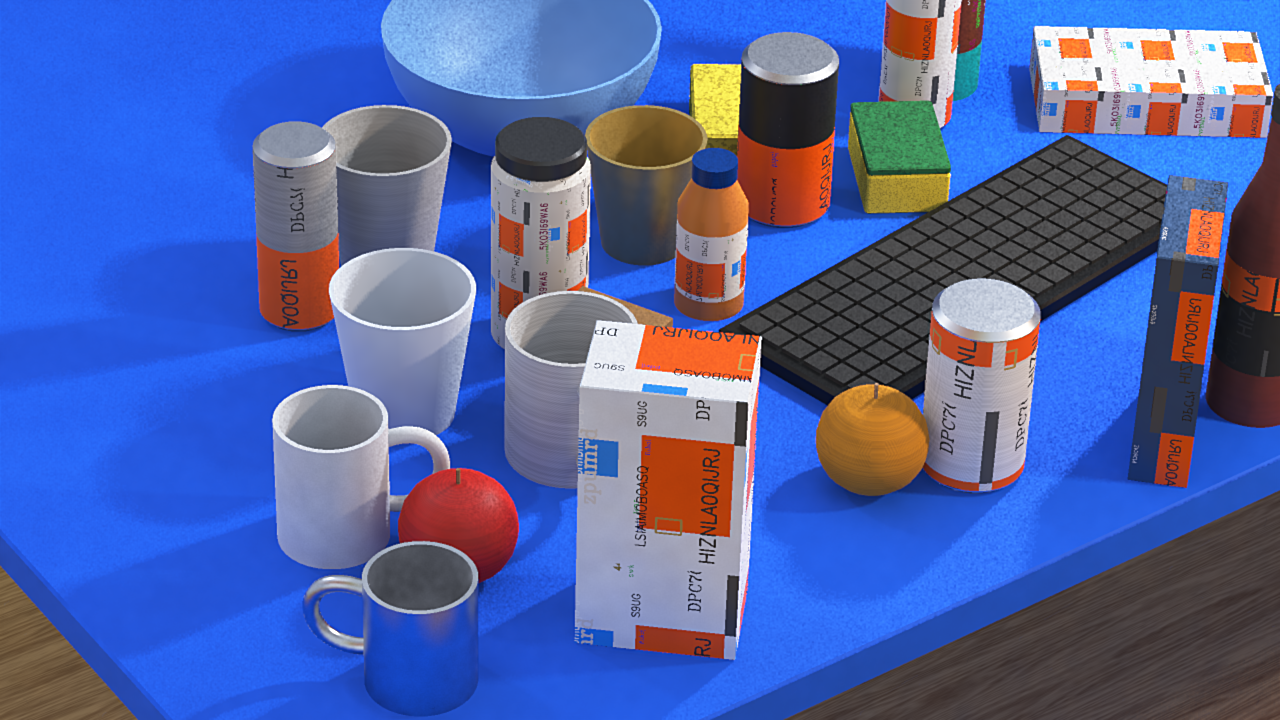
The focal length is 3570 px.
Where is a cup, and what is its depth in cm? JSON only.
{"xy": [388, 178], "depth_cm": 232.5}
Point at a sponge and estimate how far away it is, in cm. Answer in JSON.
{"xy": [898, 156], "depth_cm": 246.8}
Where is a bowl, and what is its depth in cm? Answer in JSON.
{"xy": [519, 60], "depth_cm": 260.3}
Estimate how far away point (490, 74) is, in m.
2.60
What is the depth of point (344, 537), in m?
2.13
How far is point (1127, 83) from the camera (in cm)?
255.9
